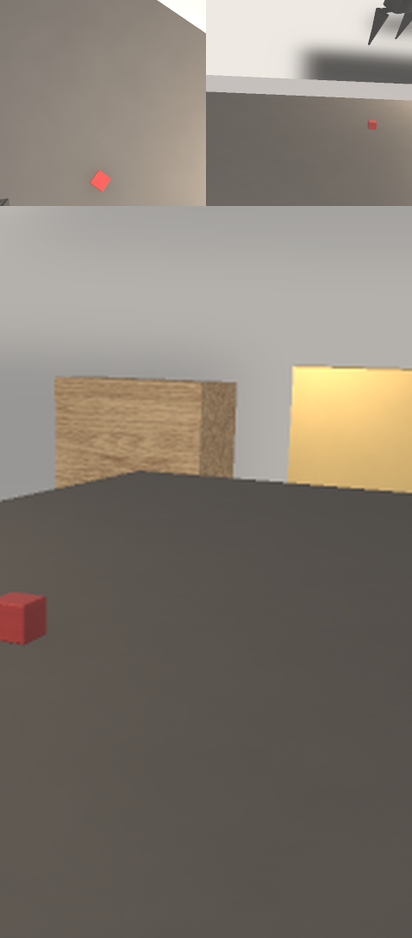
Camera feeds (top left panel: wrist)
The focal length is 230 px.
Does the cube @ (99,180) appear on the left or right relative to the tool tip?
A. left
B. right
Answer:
A
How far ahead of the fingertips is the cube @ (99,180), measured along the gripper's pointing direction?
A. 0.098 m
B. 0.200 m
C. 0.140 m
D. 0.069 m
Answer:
B
